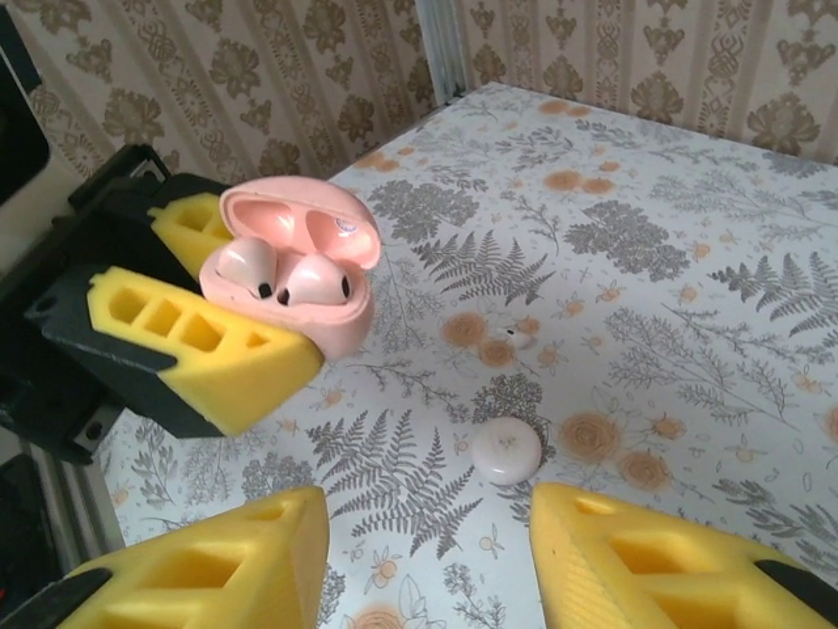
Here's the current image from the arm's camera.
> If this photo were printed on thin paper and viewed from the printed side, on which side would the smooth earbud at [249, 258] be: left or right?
left
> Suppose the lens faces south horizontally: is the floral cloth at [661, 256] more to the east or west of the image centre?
west
